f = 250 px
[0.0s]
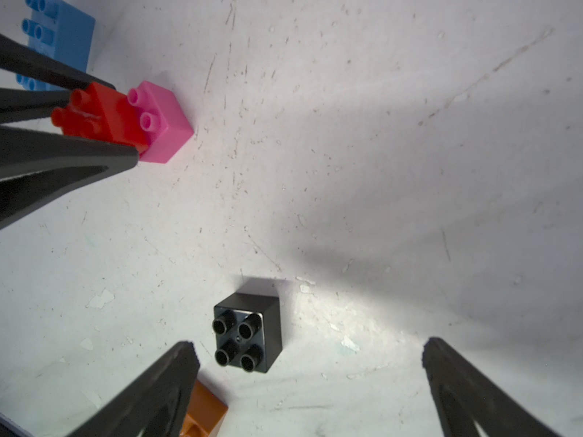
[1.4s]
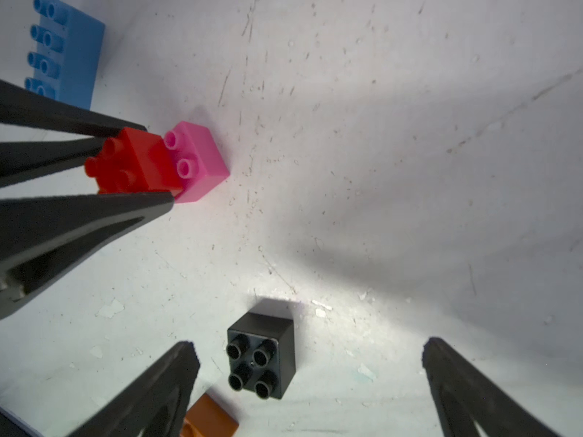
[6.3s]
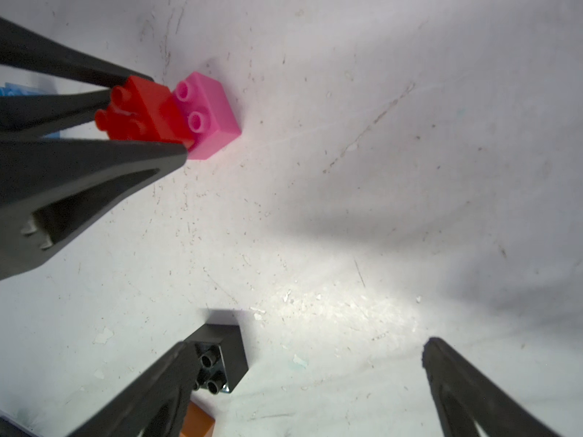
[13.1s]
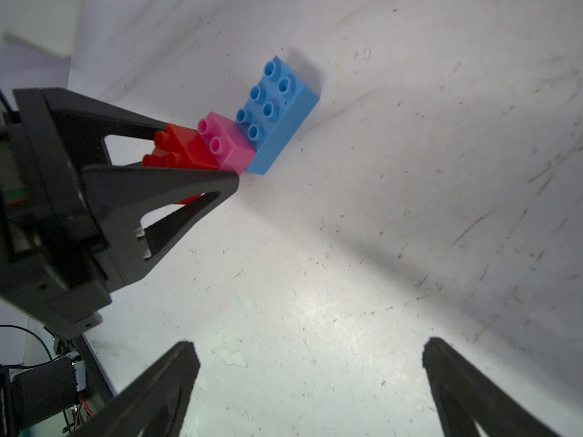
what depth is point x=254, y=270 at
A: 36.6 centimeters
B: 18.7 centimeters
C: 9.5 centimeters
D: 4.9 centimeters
B
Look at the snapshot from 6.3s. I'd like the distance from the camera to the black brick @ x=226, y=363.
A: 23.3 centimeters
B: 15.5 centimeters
B
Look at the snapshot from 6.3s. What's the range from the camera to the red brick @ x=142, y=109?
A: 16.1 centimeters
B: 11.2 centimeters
B
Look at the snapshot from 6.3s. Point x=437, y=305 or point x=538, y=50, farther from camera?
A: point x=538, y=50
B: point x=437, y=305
B
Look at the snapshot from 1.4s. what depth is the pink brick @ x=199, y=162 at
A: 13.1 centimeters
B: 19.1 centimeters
A
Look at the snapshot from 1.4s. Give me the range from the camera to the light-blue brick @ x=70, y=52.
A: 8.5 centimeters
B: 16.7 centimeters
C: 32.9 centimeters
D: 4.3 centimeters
B
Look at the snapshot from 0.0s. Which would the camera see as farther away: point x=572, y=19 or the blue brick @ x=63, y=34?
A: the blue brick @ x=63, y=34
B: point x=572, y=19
A
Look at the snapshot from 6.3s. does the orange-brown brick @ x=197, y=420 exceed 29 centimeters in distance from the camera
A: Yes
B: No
B
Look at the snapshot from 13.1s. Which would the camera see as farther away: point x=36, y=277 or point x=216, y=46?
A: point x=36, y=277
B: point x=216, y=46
B
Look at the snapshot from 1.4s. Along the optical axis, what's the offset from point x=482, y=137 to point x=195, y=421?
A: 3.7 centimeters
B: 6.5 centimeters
B
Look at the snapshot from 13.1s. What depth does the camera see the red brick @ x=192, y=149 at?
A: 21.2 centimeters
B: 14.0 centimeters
B
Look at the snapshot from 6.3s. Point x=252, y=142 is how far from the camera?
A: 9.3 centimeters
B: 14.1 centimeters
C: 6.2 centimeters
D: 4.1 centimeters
B
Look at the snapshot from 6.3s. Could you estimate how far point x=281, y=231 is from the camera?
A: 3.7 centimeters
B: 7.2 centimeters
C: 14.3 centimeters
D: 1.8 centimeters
C
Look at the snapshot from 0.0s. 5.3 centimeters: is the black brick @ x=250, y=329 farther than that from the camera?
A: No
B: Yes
B
